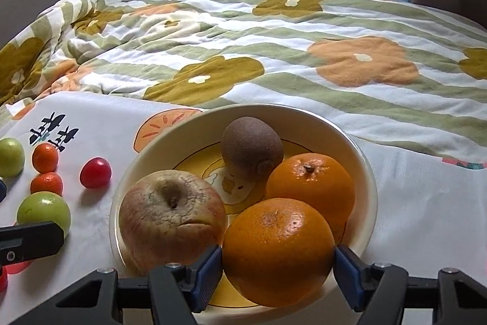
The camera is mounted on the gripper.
Imagine the robot picked up the bowl at (188, 146) and placed it at the small orange at (279, 245). Would it have moved the object closer to the camera or farther from the camera?
Answer: Closer.
How do I get the small orange at (279, 245) to the location of the wrinkled apple at (171, 214)? Answer in camera directions: left/right, up/down, forward/back. (Unit: centimeters)
Answer: 6.1 centimetres left / 0.5 centimetres up / 5.2 centimetres forward.
Is the small orange at (279, 245) farther from the camera or closer to it than the kiwi?
Answer: Closer.
Which way, up or down in the image, would the kiwi have to slide to end up at the wrinkled apple?
Answer: Down.
From the camera's view, to reach the small orange at (279, 245), which way must the bowl at (188, 146) travel horizontally?
Answer: Right.
Imagine someone sliding the wrinkled apple over to the kiwi. Right or left, in the image?
Answer: Right.
